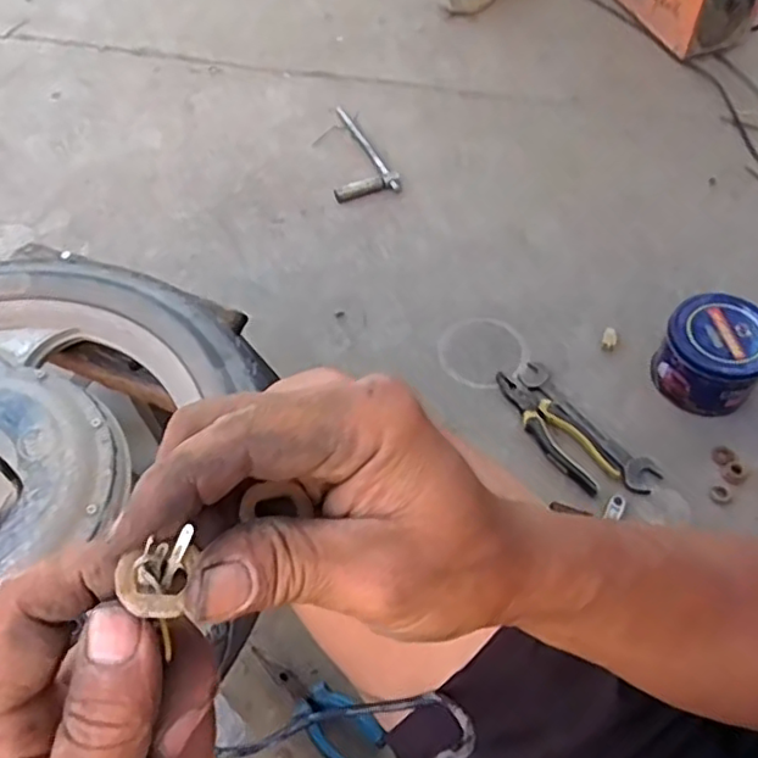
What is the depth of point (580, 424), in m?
0.883
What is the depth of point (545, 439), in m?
0.882
